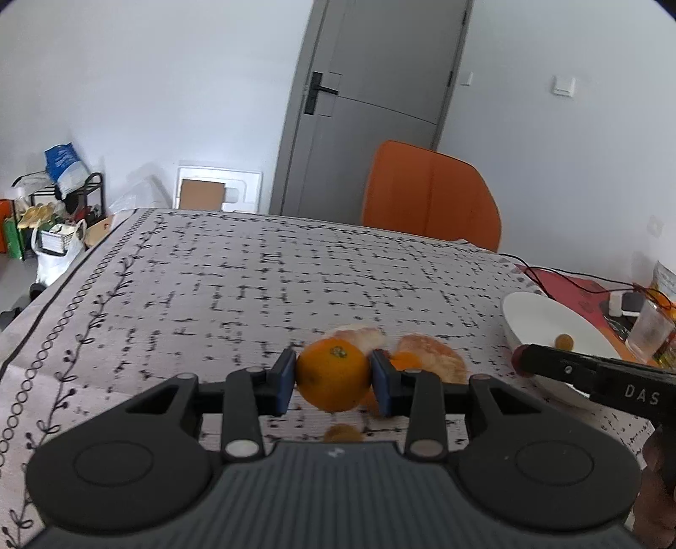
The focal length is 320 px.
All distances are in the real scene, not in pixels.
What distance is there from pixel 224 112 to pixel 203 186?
407 mm

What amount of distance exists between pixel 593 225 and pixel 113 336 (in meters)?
1.173

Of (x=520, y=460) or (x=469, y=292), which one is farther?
(x=469, y=292)

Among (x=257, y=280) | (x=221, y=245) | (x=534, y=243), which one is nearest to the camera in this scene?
(x=257, y=280)

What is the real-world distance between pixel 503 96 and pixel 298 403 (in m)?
1.546

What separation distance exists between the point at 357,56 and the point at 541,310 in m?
1.564

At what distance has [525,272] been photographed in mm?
536

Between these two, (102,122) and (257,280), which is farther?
(102,122)

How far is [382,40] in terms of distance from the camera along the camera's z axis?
1297 mm

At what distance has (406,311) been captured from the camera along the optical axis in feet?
1.077

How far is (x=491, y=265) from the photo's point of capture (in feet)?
1.689

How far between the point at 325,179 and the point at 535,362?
5.374 ft

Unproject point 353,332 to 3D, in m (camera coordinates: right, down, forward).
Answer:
(0.015, 0.042, 0.258)

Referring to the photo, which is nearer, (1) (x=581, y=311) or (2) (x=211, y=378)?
(2) (x=211, y=378)

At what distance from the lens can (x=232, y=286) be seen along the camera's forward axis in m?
0.299

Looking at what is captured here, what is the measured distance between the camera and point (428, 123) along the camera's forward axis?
1604mm

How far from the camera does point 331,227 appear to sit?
1.654 feet

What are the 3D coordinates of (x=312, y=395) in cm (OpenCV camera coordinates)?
(-1.0, 4.8, 12.8)

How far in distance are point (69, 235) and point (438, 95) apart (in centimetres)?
209.6

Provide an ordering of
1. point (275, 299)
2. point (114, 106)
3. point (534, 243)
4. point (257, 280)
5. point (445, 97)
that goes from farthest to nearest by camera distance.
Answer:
point (445, 97) → point (114, 106) → point (534, 243) → point (257, 280) → point (275, 299)

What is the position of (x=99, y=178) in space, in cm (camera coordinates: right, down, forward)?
(-131.0, -57.7, 131.2)

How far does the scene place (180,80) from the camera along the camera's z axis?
121.4cm

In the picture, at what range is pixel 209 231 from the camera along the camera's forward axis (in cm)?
40.0
